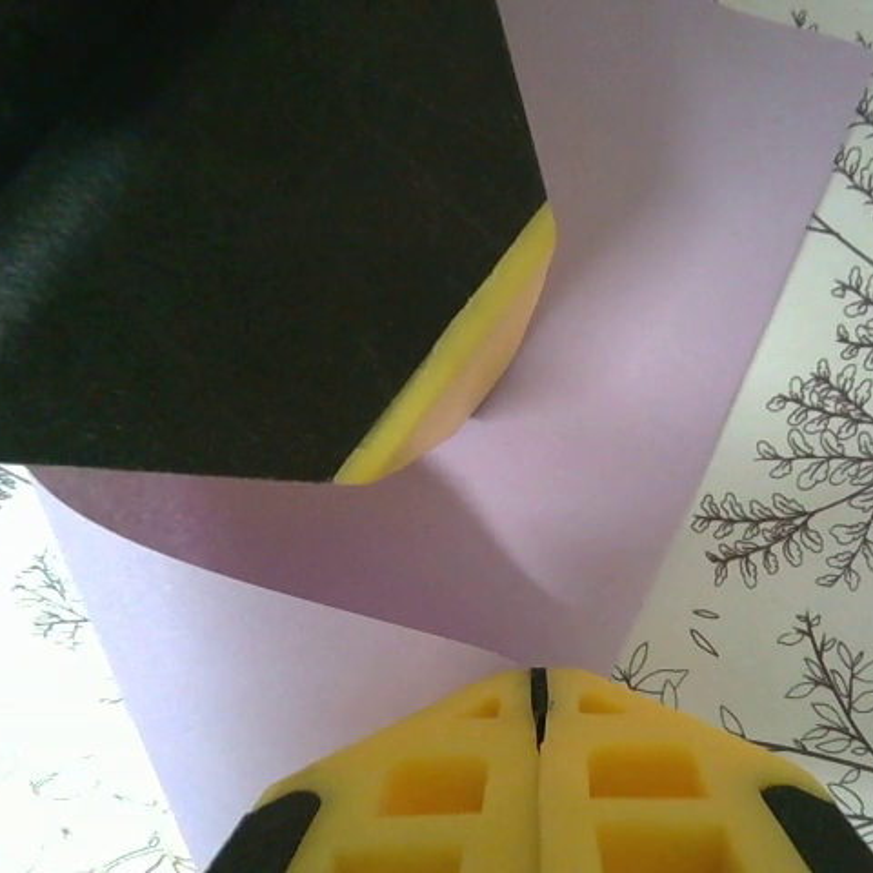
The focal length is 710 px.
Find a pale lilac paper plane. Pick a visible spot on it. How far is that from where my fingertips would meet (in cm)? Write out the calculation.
Where the fingertips would meet: pixel (538, 706), depth ≈ 9.3 cm
Pale lilac paper plane: pixel (692, 119), depth ≈ 11.0 cm
Ahead = object depth − fingertip depth = 11.0 − 9.3 = 1.7 cm
Right of the fingertips ≈ 2.4 cm
Down from the fingertips ≈ -8.5 cm
Straight-line distance = √(ahead² + right² + down²) = √(1.7² + 2.4² + (-8.5)²) = 9.0 cm
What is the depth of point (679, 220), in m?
0.110
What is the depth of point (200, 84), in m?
0.047
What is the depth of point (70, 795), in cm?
11.3
